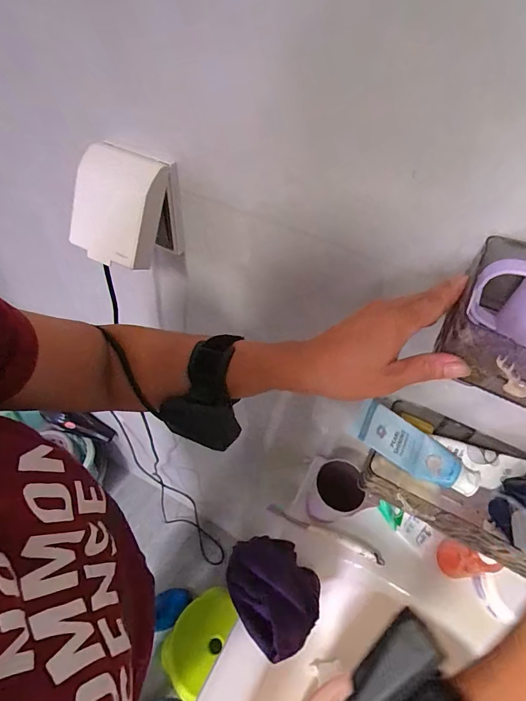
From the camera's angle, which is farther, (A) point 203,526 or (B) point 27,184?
(A) point 203,526

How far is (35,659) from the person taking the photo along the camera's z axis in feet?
0.680

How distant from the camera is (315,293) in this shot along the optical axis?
1.405 ft

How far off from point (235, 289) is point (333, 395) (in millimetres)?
277

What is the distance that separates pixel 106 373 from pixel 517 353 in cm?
32.4

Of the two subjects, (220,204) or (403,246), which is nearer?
(403,246)

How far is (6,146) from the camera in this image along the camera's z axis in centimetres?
55.6

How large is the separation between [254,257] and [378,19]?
256 millimetres

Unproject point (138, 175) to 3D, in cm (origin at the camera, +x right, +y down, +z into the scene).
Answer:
(-13.3, -18.8, 41.2)

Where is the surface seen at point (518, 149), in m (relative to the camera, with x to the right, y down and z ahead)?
(0.187, -0.147, 0.281)

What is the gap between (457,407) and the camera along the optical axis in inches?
18.04

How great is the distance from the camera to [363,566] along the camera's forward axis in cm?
57.1

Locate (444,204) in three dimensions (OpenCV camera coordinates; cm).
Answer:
(15.5, -12.5, 32.9)

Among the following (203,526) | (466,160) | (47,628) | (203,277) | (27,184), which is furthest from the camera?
(203,526)

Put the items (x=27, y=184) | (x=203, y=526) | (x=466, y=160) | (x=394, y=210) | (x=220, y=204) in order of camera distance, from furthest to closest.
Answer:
1. (x=203, y=526)
2. (x=27, y=184)
3. (x=220, y=204)
4. (x=394, y=210)
5. (x=466, y=160)

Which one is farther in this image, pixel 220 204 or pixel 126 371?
pixel 220 204

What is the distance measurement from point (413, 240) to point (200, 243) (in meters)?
0.262

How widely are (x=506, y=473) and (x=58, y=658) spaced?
18.58 inches

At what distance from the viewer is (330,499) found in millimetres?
525

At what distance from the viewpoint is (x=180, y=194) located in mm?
446

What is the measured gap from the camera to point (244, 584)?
49.8 centimetres

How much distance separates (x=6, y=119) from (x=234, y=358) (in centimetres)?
49.1

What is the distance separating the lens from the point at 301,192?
385 millimetres
